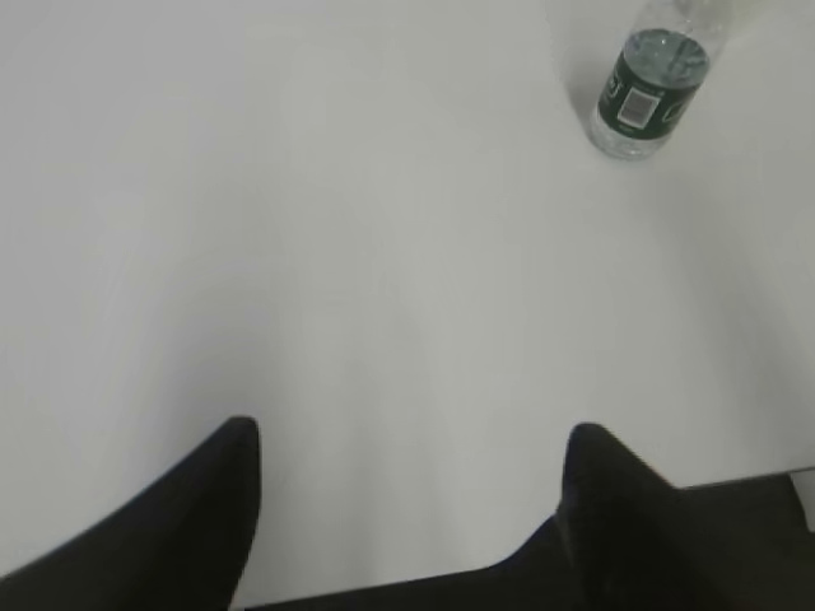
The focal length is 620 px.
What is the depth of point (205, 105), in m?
0.495
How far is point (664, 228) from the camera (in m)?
0.454
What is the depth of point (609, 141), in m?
0.474
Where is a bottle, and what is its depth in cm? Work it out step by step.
Location: (650, 83)
Edges: (619, 52), (696, 91)
Apparent span = √((696 − 619)² + (91 − 52)²) = 86 px
True span ≈ 5.8 cm
Depth = focal length × true span / apparent span = 620 × 5.8 / 86 = 41.8 cm
